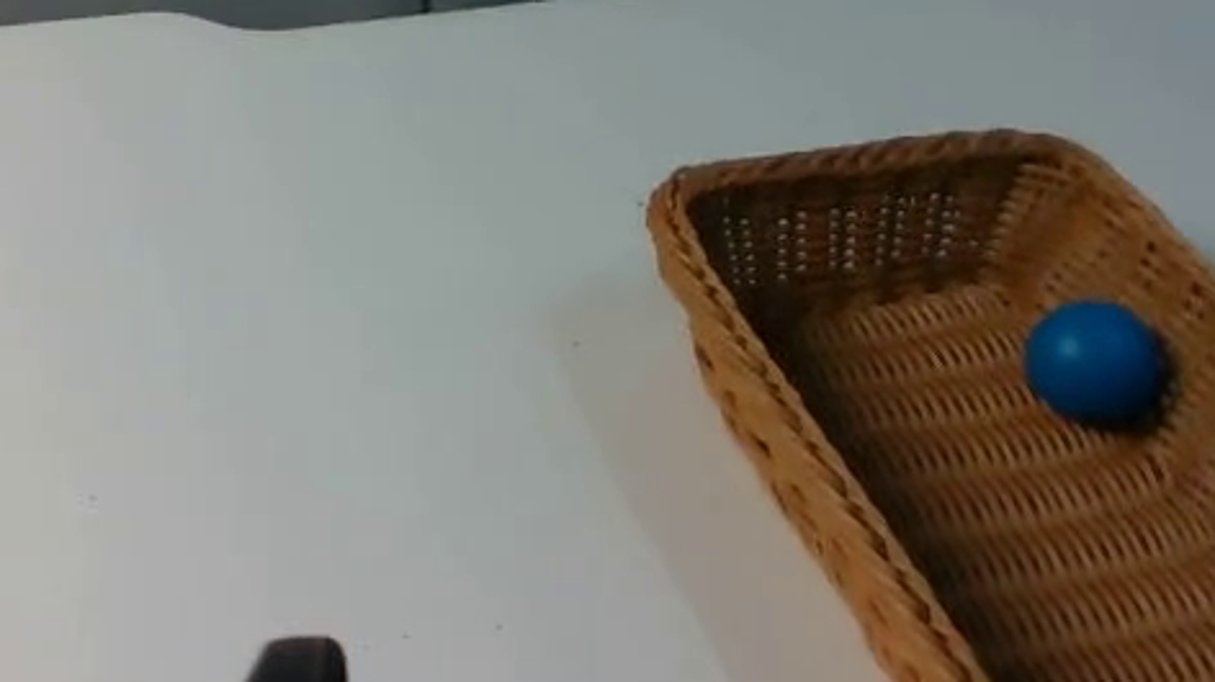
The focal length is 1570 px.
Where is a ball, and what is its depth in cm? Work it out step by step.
Location: (1097, 364)
Opposite edges: (1097, 302), (1097, 428)
Size in the image = 428 − 302 = 126 px
Actual size ≈ 4.6 cm
Depth = focal length × actual size / size in the image = 1570 × 4.6 / 126 = 57.3 cm
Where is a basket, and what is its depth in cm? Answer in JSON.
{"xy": [778, 400], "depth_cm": 51.3}
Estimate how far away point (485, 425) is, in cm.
58.7
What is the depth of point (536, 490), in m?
0.564
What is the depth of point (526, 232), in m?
0.677
